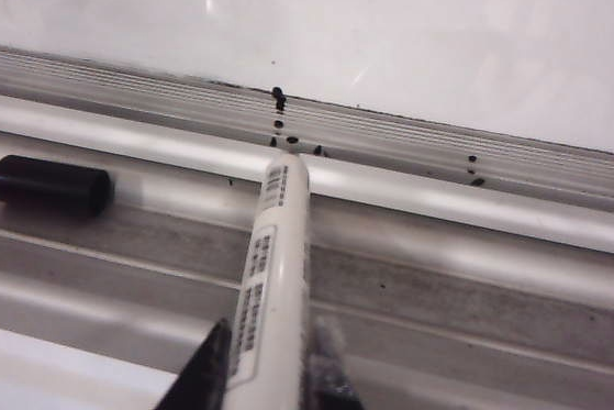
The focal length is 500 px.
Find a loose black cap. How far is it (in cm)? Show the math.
Position in the image: (51, 185)
Edges: (47, 210), (56, 162)
Size in the image = √((56 - 47)² + (210 - 162)²) = 49 px
Real size ≈ 1.5 cm
Depth = focal length × real size / size in the image = 500 × 1.5 / 49 = 15.3 cm
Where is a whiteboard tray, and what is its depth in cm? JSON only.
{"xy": [503, 222], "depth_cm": 16.1}
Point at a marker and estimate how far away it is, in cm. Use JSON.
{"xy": [269, 290], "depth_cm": 10.4}
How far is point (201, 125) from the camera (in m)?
0.168
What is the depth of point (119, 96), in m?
0.170
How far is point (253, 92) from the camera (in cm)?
16.3
